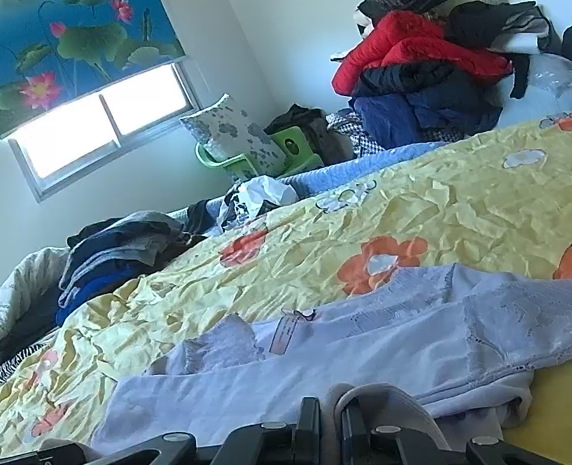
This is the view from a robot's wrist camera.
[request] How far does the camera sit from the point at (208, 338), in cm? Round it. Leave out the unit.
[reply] 44
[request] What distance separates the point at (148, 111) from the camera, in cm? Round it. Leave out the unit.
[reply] 245
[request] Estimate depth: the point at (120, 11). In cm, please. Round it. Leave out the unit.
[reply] 232
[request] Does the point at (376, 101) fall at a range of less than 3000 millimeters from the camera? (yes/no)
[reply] Yes.
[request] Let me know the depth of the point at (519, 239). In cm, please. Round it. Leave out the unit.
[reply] 35
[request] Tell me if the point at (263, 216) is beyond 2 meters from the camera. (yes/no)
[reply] No.
